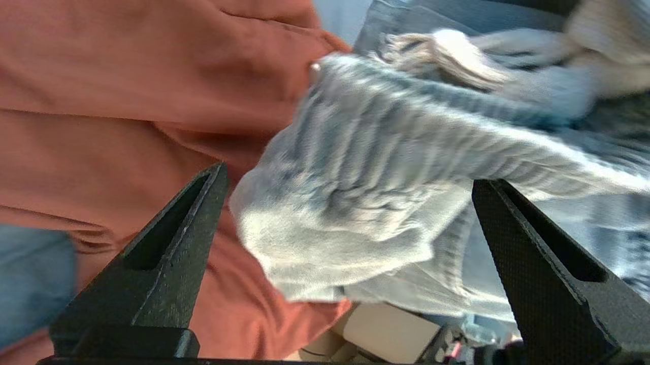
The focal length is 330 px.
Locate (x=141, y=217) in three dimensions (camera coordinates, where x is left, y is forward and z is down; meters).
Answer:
(0.141, 0.252, 0.024)

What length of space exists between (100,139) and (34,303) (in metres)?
0.121

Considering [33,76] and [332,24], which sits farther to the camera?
[332,24]

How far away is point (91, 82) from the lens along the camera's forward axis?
0.216 metres

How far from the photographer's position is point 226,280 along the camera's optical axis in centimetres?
33.5

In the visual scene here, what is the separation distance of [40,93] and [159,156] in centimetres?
8.2

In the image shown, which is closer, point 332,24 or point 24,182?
point 24,182

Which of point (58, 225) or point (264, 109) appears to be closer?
point (58, 225)

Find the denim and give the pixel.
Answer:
(355, 203)

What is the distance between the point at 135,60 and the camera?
0.774ft

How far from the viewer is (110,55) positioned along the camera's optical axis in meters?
0.225

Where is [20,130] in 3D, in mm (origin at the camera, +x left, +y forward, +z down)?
(185, 198, -34)

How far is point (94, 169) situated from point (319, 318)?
0.339 meters

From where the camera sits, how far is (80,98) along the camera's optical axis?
0.701 ft

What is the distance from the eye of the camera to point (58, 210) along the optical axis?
213mm

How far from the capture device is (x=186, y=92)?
0.855 feet

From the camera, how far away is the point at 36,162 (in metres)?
0.204

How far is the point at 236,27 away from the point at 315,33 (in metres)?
0.089
